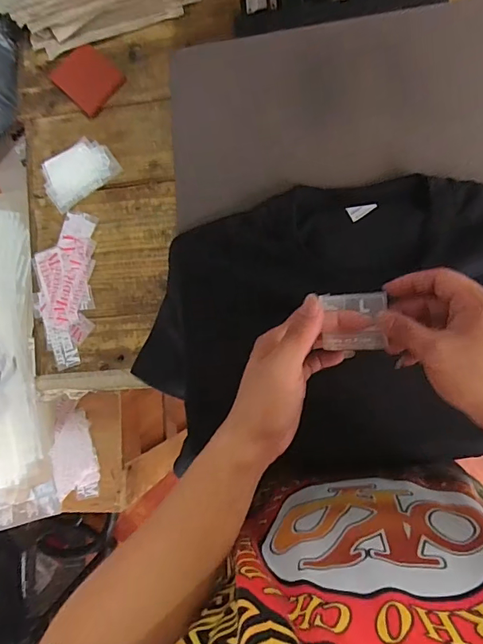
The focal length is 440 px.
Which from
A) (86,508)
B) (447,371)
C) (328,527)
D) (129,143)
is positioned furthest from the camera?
(86,508)

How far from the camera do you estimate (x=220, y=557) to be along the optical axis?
1.070ft

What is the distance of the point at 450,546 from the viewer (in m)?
0.298

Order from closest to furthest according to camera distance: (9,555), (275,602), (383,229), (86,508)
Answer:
(275,602)
(383,229)
(86,508)
(9,555)

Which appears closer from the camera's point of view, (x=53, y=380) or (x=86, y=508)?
(x=53, y=380)

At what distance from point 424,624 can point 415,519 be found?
119 mm

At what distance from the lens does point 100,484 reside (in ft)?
2.306

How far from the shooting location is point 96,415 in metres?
0.713

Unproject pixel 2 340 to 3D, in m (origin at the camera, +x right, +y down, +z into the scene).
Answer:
(-0.401, 0.030, 0.732)

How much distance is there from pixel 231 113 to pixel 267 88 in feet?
0.157

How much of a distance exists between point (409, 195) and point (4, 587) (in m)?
1.043

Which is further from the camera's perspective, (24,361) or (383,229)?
(24,361)

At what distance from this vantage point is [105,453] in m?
0.710

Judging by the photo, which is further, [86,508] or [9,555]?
[9,555]

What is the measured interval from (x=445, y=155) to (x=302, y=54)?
18.9cm

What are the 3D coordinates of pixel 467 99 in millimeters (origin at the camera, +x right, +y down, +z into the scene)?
(236, -233, 457)

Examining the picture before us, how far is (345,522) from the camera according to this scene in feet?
1.131

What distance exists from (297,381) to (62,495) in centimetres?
57.9

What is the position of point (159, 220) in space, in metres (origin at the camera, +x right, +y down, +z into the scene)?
(-0.117, -0.145, 0.623)

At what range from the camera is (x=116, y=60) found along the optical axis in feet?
2.108

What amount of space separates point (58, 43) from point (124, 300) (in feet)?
1.320

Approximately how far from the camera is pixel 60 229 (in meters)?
0.652

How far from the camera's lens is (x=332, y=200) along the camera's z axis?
445mm
